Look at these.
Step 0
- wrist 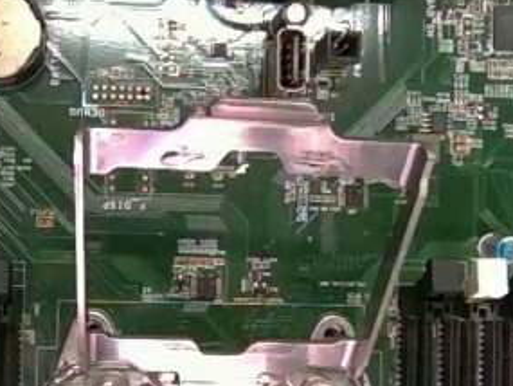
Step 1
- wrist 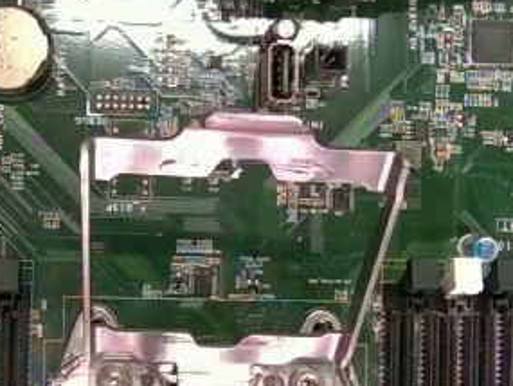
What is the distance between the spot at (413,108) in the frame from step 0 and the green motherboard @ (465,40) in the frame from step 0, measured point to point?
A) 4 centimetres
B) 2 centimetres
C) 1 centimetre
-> B)
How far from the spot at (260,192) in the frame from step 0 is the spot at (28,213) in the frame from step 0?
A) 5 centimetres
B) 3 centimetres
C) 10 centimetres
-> A)
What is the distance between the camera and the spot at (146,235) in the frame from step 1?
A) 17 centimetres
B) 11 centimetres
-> A)
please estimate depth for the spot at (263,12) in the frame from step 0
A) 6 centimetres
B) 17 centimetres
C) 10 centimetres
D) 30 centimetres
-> B)
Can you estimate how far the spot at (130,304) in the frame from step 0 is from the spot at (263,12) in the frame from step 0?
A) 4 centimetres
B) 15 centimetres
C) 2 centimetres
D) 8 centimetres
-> D)
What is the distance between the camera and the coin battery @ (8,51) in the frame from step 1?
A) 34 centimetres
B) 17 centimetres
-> B)
